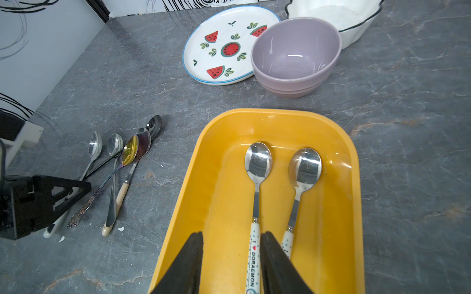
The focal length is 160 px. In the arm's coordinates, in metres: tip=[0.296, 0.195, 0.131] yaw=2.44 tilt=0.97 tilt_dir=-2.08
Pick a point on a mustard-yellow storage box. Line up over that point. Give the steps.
Mustard-yellow storage box: pixel (224, 177)
Spot straight below the gripper: (257, 239)
Offset right in the picture ~ -0.044 m
Offset up in the picture ~ 0.074 m
Picture right, in the arm's axes = (cos(yaw), sin(yaw)) = (cos(2.44), sin(2.44)) = (-0.764, 0.645)
Picture up, in the arm's axes = (-sin(yaw), cos(yaw)) = (-0.645, -0.764)
Move = offset right * picture right + offset up * picture up = -0.044 * (-0.764, 0.645) + 0.074 * (-0.645, -0.764) = (-0.014, -0.085) m
New position = tip + move = (0.296, 0.195) + (-0.014, -0.085) = (0.282, 0.110) m
Length of the move = sqrt((-0.014)**2 + (-0.085)**2) = 0.086 m
Lined up before the move (within 0.02 m)? 0.086 >= 0.02, so no
